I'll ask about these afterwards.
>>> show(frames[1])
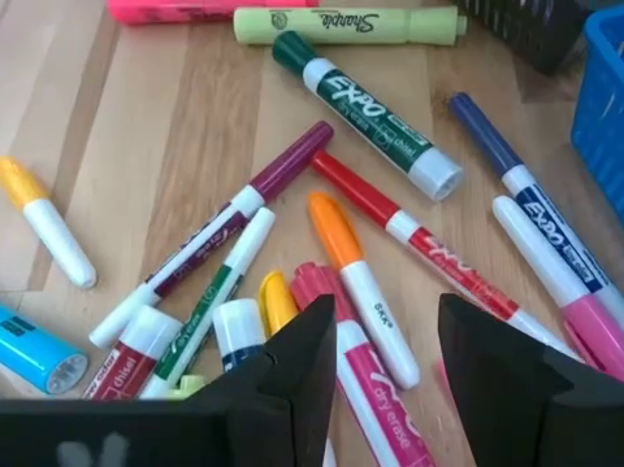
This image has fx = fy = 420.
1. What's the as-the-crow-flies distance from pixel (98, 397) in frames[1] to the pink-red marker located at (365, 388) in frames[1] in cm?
Roughly 9.8 centimetres
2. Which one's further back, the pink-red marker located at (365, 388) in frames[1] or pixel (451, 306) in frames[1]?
The pink-red marker located at (365, 388) in frames[1]
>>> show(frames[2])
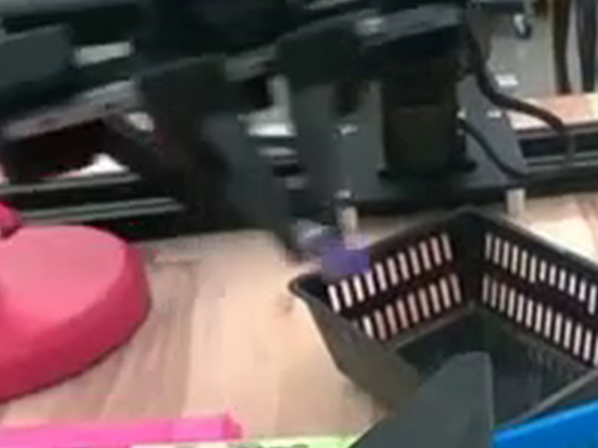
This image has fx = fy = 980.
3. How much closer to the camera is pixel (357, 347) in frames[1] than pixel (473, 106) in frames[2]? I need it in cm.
54.5 centimetres
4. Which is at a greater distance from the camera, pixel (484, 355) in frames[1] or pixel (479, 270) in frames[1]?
Pixel (479, 270) in frames[1]
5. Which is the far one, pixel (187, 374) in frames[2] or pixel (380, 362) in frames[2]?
Pixel (187, 374) in frames[2]
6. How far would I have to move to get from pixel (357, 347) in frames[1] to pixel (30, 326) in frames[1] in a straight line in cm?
Roughly 13.1 centimetres
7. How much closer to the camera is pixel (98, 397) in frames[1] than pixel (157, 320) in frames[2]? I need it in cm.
40.4 centimetres
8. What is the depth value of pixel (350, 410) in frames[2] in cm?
Roughly 46.1 centimetres
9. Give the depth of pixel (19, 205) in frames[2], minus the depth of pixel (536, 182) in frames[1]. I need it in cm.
52.9 centimetres
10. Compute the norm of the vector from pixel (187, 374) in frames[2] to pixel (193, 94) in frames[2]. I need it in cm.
Roughly 20.5 centimetres
